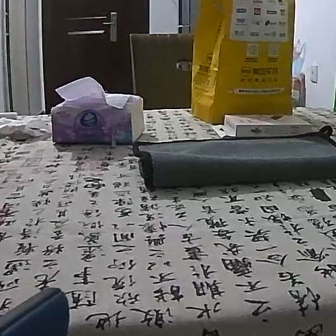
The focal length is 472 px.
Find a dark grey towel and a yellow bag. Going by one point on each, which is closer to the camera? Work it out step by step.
Dark grey towel: pixel (256, 165), depth ≈ 54.3 cm
Yellow bag: pixel (243, 51), depth ≈ 83.6 cm
Comparison: 54.3 < 83.6
Closer: dark grey towel
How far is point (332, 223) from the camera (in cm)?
43.8
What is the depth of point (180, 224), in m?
0.430
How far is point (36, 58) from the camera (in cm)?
452.5
